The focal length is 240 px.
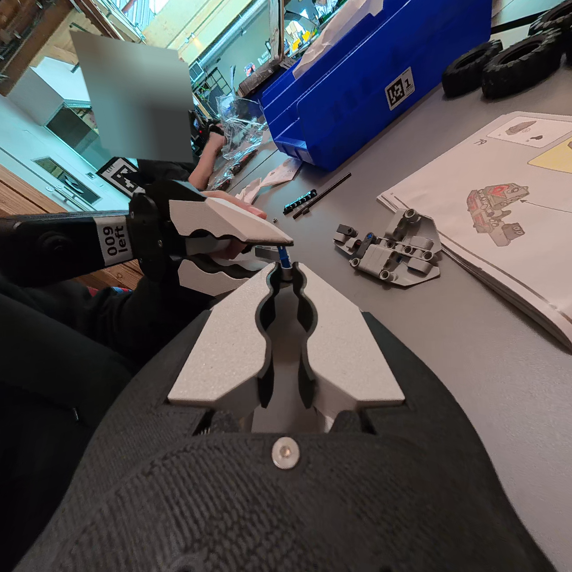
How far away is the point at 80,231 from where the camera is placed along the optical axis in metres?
0.173

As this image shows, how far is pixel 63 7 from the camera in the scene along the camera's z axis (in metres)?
3.295

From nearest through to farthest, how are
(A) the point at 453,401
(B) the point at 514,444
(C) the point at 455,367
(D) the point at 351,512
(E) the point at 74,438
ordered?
(D) the point at 351,512 < (A) the point at 453,401 < (B) the point at 514,444 < (C) the point at 455,367 < (E) the point at 74,438

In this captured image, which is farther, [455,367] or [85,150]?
[85,150]

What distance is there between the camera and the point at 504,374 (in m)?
0.114

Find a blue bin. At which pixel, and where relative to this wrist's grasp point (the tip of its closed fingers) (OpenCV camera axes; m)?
(371, 86), offset (0.110, -0.242, 0.157)

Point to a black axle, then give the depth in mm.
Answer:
(322, 195), 330 mm

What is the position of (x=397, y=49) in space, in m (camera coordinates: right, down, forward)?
(0.137, -0.289, 0.294)

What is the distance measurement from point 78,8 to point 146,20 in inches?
54.60

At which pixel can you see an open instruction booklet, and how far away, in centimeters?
[495, 216], 16.0 centimeters

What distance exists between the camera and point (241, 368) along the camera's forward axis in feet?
0.236

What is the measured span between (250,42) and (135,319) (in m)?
6.177

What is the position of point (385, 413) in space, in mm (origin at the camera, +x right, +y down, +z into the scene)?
(25, 32, 61)

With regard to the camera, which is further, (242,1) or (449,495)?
(242,1)

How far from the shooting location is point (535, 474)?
3.60 inches

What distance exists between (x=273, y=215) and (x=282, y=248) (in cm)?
26.5

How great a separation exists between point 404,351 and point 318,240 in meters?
0.209

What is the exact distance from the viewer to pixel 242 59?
452.6 centimetres

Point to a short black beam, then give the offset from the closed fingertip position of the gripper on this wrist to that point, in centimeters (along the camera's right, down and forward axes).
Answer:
(300, 201), offset (2.1, -11.1, 20.2)

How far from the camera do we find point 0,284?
26.8 centimetres

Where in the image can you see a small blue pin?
(282, 258)

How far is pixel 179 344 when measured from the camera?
0.260 ft
